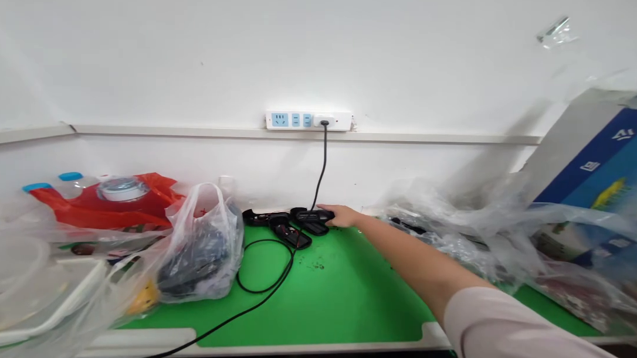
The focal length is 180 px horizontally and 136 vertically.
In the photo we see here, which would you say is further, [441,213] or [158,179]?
[441,213]

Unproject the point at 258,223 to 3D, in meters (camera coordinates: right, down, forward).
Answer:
(-0.180, 0.178, 0.541)

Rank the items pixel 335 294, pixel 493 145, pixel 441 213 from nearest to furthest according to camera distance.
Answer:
pixel 335 294, pixel 441 213, pixel 493 145

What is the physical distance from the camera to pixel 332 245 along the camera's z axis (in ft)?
1.55

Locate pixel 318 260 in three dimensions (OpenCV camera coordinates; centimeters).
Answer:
(0.1, 25.5, 42.4)

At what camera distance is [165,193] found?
0.38 metres

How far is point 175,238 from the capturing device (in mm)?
305

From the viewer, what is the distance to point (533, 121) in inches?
18.81

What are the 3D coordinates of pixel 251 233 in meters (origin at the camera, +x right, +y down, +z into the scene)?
(-0.184, 0.200, 0.496)

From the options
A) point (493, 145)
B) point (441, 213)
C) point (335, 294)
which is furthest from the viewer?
point (493, 145)

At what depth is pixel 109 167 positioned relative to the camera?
1.677 ft

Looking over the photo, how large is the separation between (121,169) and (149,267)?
1.443 ft

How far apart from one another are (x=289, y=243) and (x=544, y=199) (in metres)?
0.64

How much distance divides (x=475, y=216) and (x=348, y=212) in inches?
11.58

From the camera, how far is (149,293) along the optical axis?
295 millimetres

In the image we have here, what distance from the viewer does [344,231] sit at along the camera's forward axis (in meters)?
0.54

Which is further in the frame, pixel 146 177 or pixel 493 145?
pixel 493 145

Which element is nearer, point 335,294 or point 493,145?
point 335,294

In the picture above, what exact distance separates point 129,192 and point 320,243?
457 mm

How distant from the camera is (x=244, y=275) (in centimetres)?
37.0

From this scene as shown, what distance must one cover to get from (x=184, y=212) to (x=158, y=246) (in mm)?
117

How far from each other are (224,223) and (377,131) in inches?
17.29

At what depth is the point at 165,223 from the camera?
369mm
